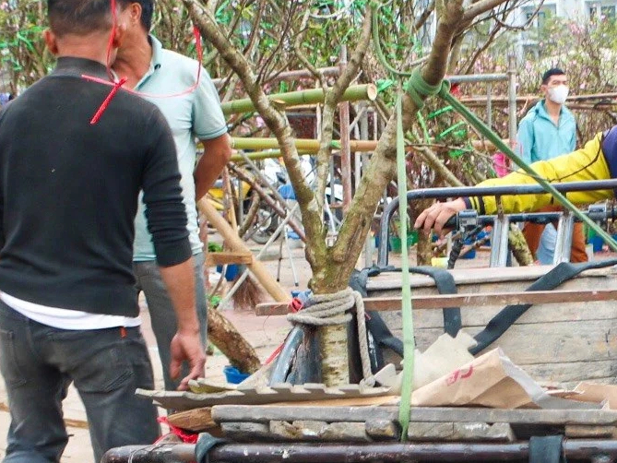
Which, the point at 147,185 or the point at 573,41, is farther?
the point at 573,41

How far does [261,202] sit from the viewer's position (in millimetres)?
15365

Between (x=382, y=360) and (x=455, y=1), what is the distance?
1.57 metres

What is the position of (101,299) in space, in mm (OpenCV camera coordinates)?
(-588, 195, 3956)

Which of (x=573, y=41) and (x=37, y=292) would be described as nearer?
(x=37, y=292)

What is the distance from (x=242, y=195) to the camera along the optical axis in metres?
14.1

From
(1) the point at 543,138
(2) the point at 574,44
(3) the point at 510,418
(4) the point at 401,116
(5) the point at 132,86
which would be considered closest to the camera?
(3) the point at 510,418

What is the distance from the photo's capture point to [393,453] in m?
2.64

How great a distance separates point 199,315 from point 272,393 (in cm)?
229

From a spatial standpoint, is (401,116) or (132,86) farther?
(132,86)

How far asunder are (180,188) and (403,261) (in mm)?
1254

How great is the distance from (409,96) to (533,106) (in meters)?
8.82

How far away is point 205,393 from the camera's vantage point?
2.93 meters

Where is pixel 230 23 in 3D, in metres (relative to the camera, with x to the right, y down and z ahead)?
(-0.48, -1.31, 8.47)

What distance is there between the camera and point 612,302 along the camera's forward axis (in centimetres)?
368

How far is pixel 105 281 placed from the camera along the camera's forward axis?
3974 mm

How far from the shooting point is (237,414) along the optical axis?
110 inches

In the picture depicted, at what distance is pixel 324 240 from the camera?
5649 millimetres

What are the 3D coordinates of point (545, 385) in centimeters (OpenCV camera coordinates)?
(55, 36, 308)

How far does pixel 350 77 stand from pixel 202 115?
1.06m

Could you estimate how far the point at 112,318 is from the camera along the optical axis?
13.0ft

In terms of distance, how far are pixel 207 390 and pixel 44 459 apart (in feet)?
4.25

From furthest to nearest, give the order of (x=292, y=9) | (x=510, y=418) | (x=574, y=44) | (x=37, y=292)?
(x=574, y=44), (x=292, y=9), (x=37, y=292), (x=510, y=418)
